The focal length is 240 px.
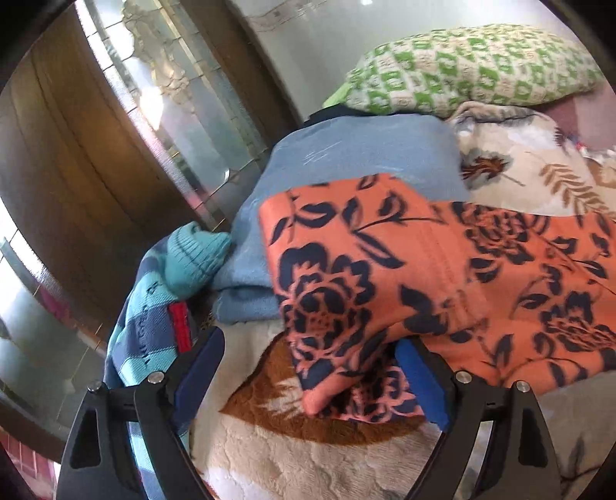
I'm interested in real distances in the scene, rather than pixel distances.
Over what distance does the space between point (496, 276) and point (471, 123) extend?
1.124ft

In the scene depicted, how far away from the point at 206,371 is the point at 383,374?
0.085 meters

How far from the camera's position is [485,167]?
0.219 m

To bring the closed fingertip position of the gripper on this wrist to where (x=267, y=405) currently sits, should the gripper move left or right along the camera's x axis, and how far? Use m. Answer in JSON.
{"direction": "left", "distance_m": 0.027}

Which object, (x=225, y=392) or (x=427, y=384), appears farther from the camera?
(x=225, y=392)

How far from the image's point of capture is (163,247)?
22.4cm

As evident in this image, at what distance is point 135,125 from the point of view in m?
0.413

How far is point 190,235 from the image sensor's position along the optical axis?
0.227 meters

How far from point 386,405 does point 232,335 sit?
0.462ft

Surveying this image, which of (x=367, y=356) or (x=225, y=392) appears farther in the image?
(x=225, y=392)

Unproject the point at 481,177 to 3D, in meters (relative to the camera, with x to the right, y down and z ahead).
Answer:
(0.209, -0.105, 0.211)

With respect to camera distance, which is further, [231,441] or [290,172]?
[290,172]

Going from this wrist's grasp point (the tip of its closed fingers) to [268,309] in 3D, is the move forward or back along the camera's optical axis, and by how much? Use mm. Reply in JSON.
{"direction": "forward", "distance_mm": 53}

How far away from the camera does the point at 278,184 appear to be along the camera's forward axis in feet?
0.802

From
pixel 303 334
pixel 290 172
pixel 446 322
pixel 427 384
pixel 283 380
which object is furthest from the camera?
pixel 290 172

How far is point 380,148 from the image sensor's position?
220 mm

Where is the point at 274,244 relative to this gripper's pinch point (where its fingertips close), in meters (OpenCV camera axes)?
(-0.018, -0.046, 0.003)

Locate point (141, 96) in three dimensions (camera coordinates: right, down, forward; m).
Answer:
(-0.454, -0.460, 0.398)

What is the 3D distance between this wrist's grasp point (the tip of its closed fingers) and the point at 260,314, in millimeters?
68

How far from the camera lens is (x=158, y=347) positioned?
15.0 cm

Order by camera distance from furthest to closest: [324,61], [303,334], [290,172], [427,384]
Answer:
[324,61] > [290,172] > [303,334] > [427,384]

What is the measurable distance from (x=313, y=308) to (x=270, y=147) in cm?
81.9

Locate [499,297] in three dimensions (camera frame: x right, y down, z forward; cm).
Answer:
(10.6, 1.9, 9.7)

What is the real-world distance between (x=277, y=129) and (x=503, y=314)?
0.906 metres

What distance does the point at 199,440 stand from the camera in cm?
13.2

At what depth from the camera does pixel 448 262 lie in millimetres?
99

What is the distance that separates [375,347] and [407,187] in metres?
0.093
